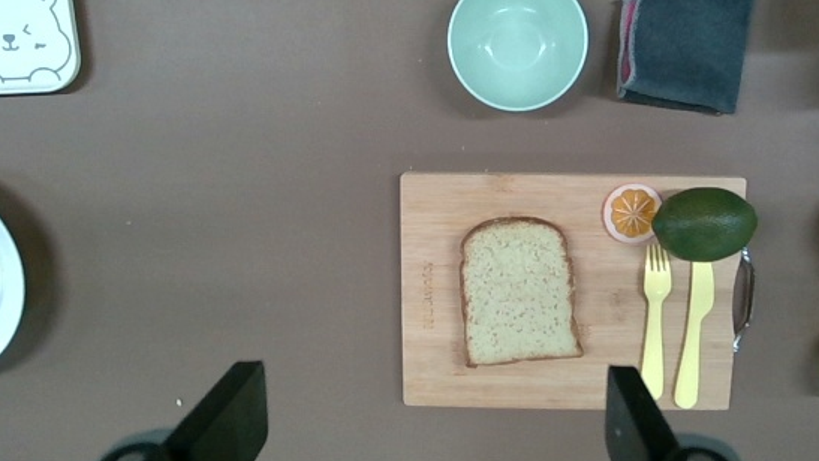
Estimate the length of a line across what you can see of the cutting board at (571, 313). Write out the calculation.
Actual size: about 23.7 cm
Endpoints: (571, 407), (572, 175)
Size in pixels = sqrt((572 - 571)^2 + (407 - 175)^2) = 232 px
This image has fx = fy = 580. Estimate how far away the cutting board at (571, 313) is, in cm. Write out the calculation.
Distance = focal length * actual size / size in pixels = 580 * 23.7 / 232 = 59.2 cm
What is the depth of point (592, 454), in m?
0.60
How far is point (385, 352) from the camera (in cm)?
59.4
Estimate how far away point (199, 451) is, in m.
0.11
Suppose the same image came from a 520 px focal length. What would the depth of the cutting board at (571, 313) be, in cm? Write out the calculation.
Distance = focal length * actual size / size in pixels = 520 * 23.7 / 232 = 53.1 cm
